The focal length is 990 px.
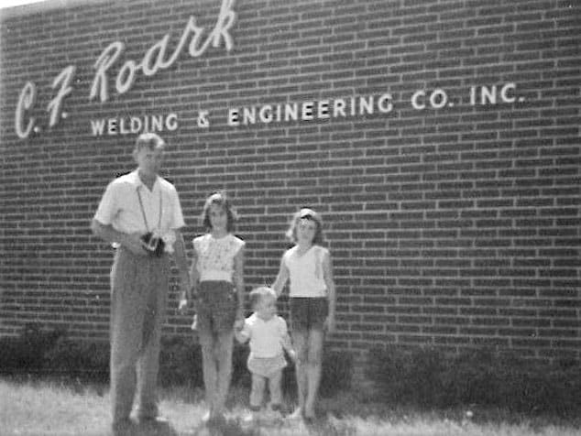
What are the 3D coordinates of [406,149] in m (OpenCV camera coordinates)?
(1.01, -0.59, 8.60)

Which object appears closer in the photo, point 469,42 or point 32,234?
point 469,42

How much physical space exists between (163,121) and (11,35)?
2493 millimetres

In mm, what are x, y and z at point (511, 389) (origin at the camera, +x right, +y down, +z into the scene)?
(1666, 1294, 7434)

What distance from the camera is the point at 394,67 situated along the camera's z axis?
8.70m

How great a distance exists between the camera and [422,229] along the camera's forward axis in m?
8.48

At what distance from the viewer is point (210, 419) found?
6.88 meters

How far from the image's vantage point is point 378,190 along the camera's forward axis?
28.6ft

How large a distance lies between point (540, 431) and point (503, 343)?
1523 millimetres

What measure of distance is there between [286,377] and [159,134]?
119 inches

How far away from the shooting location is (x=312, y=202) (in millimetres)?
9039

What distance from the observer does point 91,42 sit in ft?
34.7

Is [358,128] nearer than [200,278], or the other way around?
[200,278]

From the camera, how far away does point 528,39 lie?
8078mm

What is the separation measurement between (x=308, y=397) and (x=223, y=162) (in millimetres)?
3130

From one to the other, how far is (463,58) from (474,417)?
10.0 feet

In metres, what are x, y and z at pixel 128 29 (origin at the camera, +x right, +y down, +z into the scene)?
(-1.68, -1.96, 10.28)

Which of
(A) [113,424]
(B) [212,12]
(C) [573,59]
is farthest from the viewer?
(B) [212,12]

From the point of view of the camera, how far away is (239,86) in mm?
9547

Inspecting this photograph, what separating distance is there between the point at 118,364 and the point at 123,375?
3.1 inches

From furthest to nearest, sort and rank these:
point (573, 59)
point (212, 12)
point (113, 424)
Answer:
point (212, 12)
point (573, 59)
point (113, 424)

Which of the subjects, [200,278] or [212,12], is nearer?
[200,278]

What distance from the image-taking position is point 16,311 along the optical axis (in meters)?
10.9
